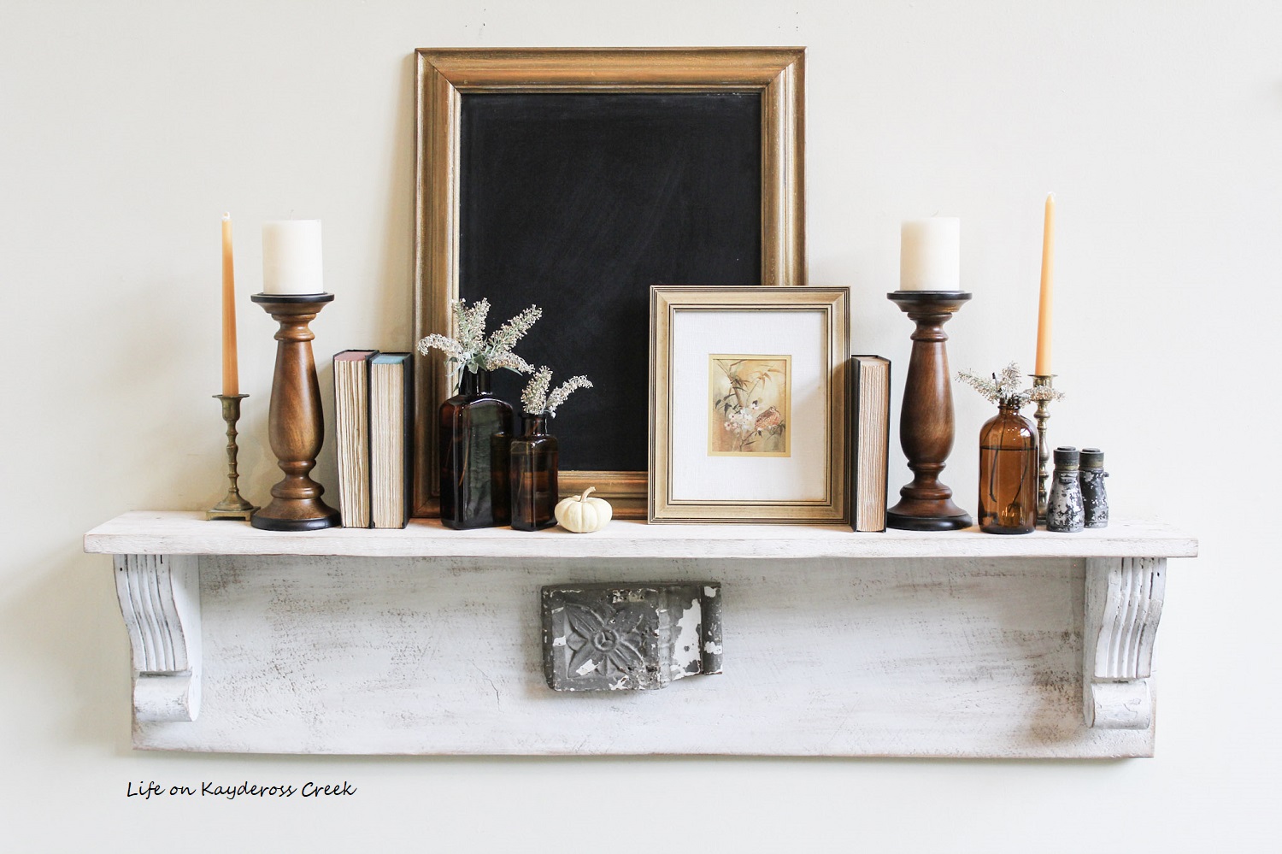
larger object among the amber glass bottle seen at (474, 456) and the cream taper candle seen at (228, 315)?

cream taper candle

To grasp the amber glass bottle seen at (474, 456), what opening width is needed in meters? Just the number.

0.08

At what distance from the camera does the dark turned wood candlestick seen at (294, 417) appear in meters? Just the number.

1.49

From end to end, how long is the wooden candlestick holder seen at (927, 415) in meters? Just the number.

0.30

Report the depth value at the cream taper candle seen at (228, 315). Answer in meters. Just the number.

1.51

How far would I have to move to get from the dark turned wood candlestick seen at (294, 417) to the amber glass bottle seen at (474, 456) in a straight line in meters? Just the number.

0.23

